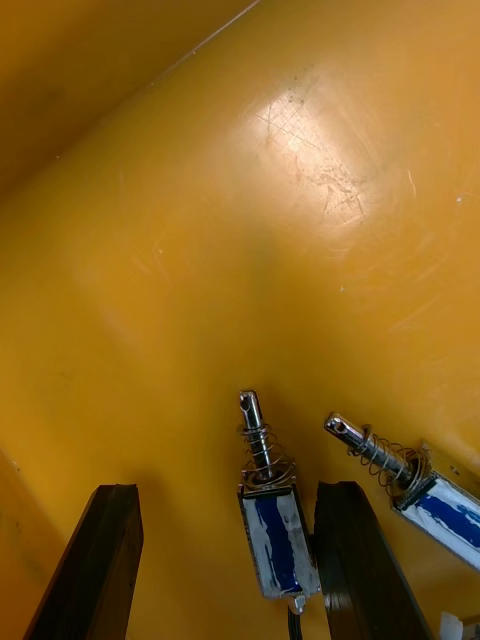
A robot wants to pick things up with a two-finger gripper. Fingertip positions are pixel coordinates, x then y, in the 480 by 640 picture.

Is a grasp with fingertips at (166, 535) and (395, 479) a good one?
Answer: No

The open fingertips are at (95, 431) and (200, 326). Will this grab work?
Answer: No

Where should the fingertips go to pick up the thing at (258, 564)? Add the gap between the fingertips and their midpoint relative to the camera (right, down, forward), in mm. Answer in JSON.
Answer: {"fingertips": [[202, 493], [342, 476]], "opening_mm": 38, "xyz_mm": [11, 47, 104]}

